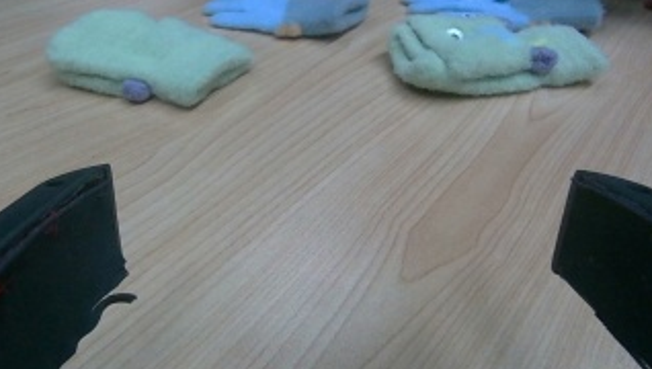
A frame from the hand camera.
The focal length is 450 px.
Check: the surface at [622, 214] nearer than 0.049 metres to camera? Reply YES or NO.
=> NO
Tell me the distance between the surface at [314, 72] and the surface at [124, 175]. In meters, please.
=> approx. 0.131 metres
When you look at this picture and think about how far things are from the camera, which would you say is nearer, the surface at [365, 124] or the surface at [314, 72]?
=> the surface at [365, 124]
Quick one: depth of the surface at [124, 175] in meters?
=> approx. 0.195 metres
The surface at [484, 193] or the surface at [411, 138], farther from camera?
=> the surface at [411, 138]
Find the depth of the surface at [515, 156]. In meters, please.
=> approx. 0.210 metres
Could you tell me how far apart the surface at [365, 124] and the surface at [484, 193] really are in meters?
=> approx. 0.069 metres
